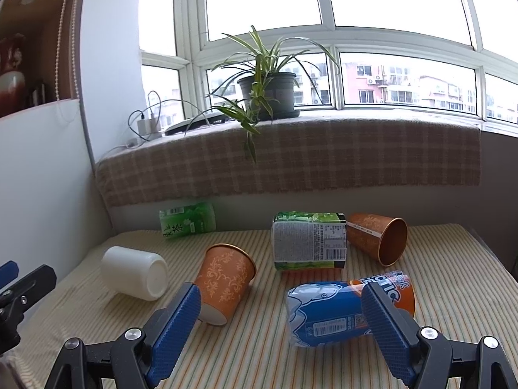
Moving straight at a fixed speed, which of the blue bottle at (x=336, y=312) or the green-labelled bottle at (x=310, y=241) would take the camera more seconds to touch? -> the green-labelled bottle
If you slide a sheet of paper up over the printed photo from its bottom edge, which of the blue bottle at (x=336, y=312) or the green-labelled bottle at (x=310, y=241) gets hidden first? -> the blue bottle
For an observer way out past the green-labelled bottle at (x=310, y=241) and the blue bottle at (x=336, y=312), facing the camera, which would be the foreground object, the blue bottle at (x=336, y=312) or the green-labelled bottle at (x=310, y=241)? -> the green-labelled bottle
